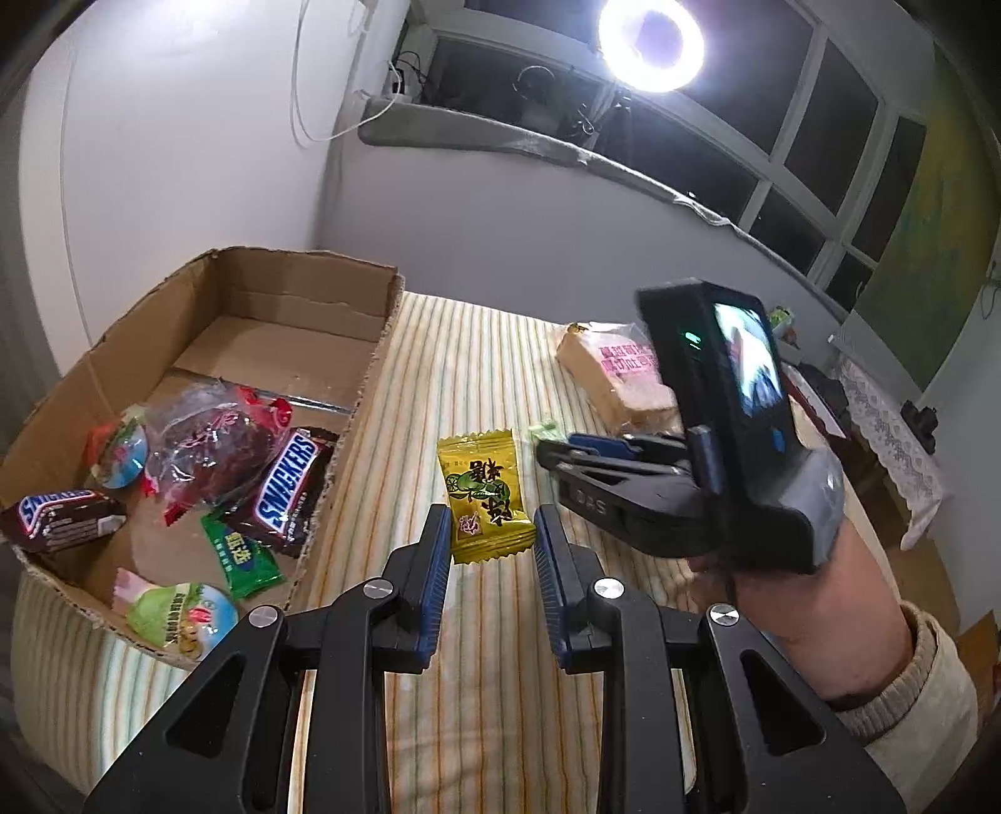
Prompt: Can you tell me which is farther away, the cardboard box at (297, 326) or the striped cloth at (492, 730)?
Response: cardboard box

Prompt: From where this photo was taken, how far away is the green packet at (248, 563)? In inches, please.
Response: 5.3

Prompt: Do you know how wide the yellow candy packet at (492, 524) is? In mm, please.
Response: 24

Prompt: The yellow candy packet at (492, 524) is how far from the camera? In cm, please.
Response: 12.2

